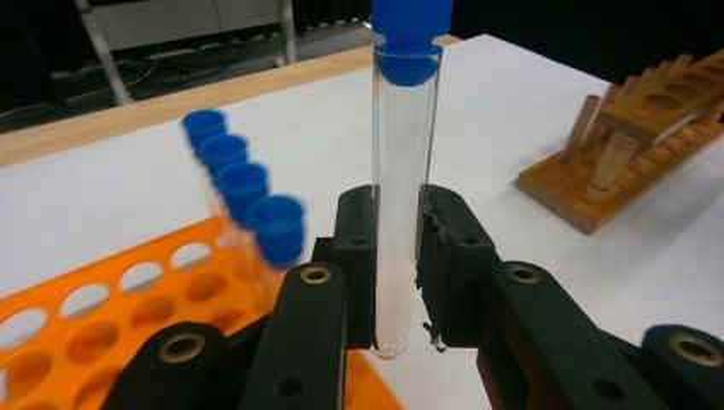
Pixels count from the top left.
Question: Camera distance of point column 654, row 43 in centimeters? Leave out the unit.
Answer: 78.7

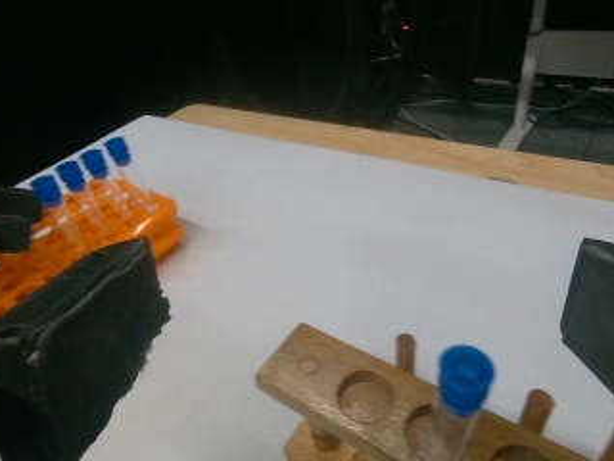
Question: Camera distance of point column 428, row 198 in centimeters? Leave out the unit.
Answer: 39.8

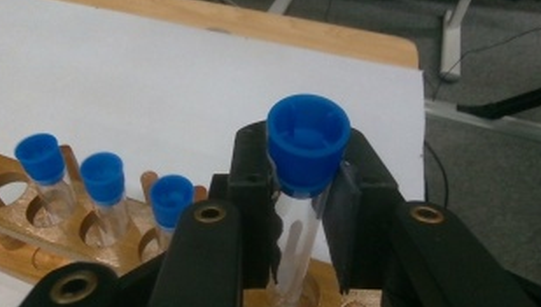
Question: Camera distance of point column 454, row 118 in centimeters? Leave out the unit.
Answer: 129.3

